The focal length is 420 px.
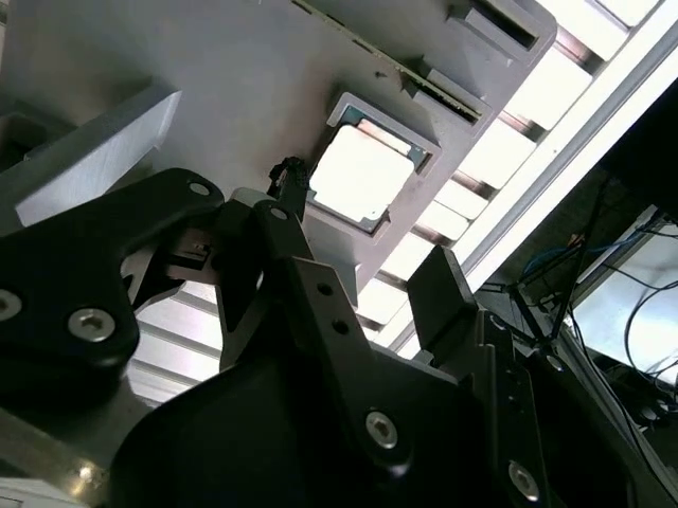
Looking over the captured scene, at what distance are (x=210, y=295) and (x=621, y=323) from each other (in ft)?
4.514

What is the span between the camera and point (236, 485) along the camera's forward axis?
55 mm

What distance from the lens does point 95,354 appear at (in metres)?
0.061

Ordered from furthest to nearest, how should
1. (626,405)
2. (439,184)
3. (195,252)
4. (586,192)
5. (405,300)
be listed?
(626,405) → (586,192) → (405,300) → (439,184) → (195,252)

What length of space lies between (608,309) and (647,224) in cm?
40.1

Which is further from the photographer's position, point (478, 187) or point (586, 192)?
point (586, 192)

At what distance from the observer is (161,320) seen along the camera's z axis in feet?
0.951

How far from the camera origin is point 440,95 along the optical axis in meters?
0.183

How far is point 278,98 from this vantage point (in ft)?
0.672

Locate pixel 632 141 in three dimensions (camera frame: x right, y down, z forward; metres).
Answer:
(0.715, -0.265, 1.004)

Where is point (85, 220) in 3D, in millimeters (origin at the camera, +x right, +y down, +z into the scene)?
(-50, -6, 82)

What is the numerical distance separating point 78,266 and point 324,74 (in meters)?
0.158

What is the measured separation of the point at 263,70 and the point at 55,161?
0.107m

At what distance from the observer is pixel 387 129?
201mm

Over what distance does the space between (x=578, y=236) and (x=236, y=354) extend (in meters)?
1.316

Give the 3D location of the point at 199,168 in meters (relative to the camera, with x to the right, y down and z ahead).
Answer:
(-0.074, -0.044, 0.224)

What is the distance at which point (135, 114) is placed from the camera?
0.543ft

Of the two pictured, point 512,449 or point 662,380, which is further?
point 662,380

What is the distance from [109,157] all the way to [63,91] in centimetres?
8.3

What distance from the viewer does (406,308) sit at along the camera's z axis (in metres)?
0.289

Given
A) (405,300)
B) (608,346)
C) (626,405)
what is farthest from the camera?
(626,405)

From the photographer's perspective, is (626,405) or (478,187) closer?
(478,187)

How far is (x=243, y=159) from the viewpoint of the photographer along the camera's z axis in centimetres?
22.2
